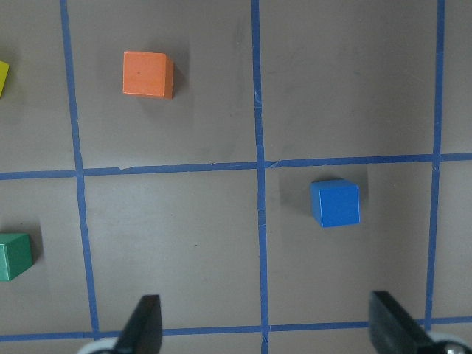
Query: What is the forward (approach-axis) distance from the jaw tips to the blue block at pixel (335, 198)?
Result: 0.258 metres
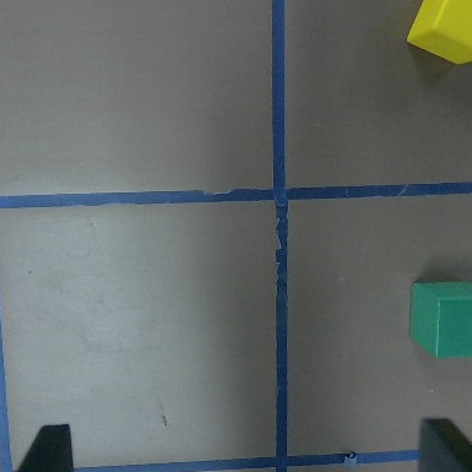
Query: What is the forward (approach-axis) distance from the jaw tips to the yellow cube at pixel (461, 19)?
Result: 0.269 metres
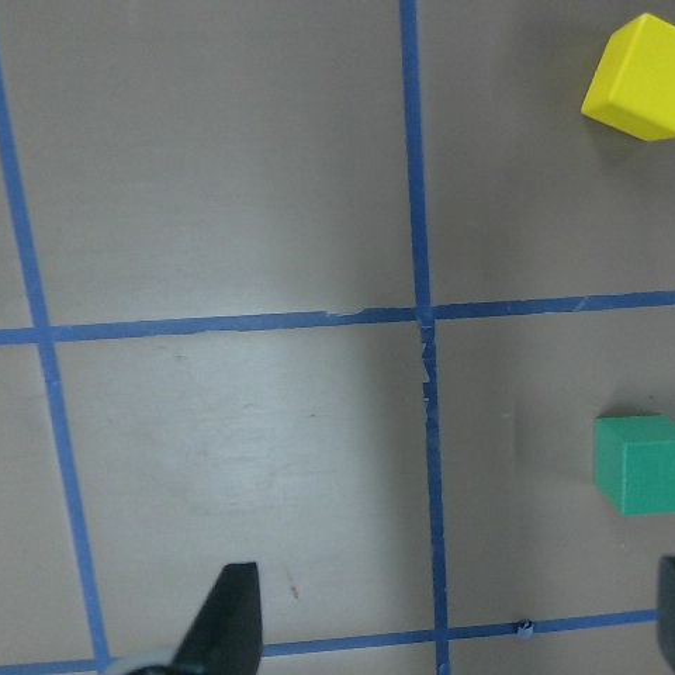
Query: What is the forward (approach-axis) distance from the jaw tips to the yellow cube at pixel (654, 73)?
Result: 0.255 metres
